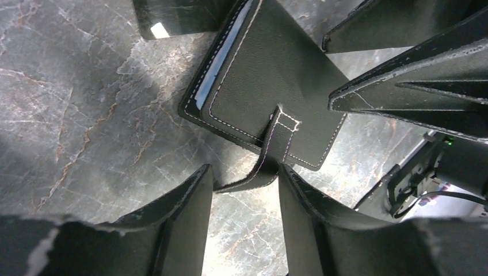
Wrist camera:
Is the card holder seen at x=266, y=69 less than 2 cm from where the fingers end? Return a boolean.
False
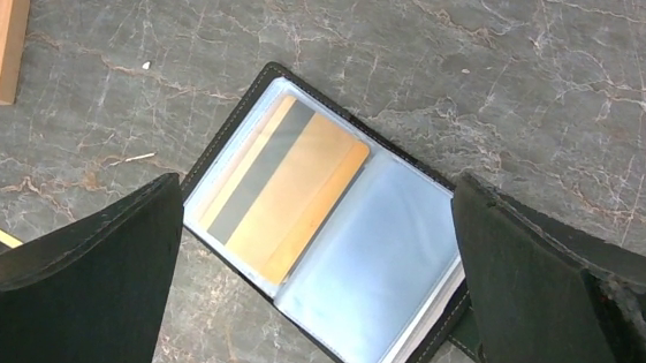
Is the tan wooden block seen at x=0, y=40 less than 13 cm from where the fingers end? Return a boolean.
False
